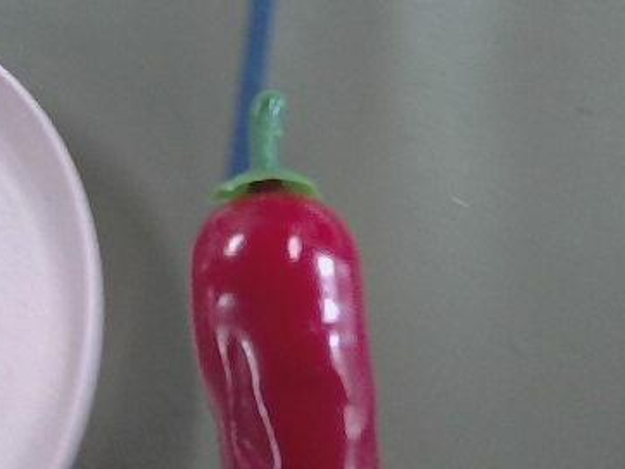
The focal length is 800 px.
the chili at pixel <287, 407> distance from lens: 139 mm
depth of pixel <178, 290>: 286 mm
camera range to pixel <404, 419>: 272 mm
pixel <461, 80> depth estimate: 299 mm
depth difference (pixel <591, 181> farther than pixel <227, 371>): 145 mm
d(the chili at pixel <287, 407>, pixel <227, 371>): 12 mm
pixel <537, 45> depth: 301 mm
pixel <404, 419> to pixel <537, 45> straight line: 145 mm
